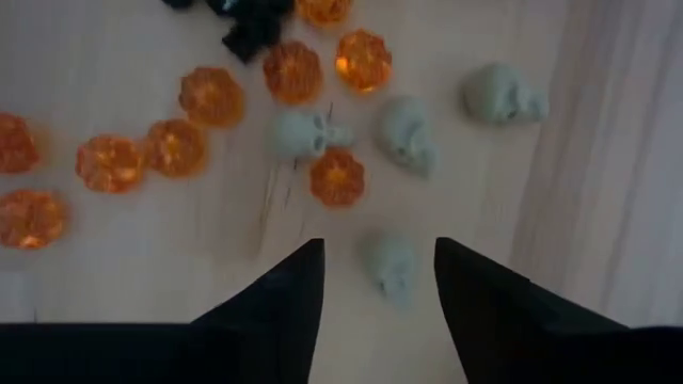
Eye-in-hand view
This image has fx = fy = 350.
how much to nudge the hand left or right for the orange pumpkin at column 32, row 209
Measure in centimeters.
I'd say 13.2 centimeters to the left.

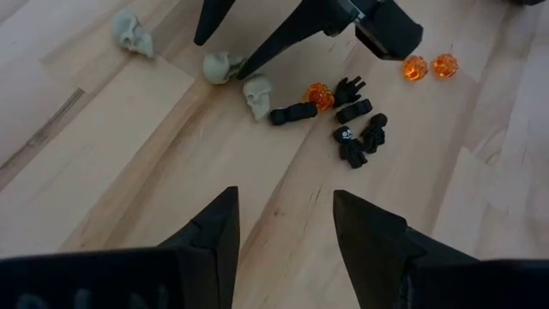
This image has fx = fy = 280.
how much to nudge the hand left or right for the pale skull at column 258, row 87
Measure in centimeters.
I'd say 2.3 centimeters to the left.

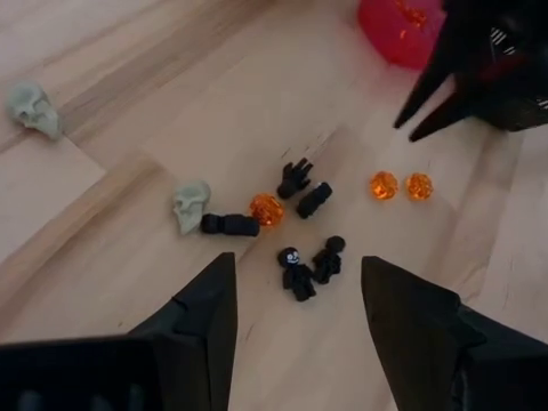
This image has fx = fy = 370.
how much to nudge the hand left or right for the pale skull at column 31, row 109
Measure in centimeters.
I'd say 14.2 centimeters to the left.

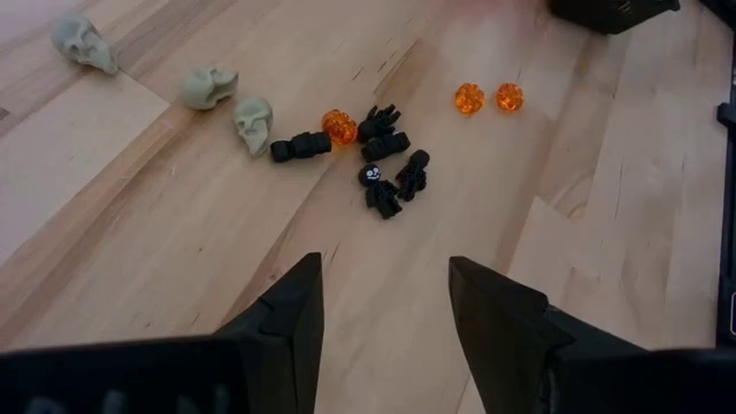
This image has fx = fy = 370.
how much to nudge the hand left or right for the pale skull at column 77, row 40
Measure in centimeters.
I'd say 16.0 centimeters to the left.

